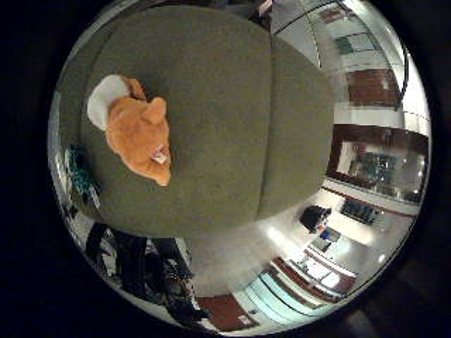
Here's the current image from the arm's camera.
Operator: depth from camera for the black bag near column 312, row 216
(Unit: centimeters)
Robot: Approximately 126.0 centimeters.
